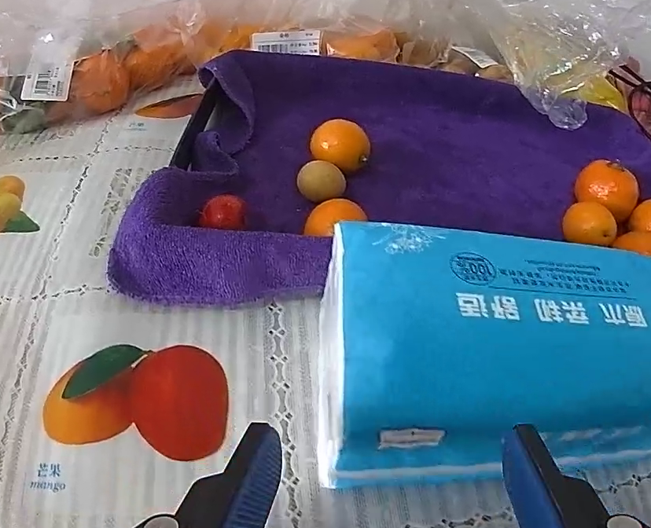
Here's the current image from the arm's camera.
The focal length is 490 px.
Between point [53, 13] and point [473, 418], the one that comes first in depth is point [473, 418].
The distance from point [586, 317] to point [529, 119] is 26 cm.
As far as I can tell, point [529, 119] is 36 cm from the camera.
In the depth comparison of point [611, 75] and point [424, 312], the closer one is point [424, 312].
The nearer to the camera, of point [511, 87] and point [586, 317], is point [586, 317].
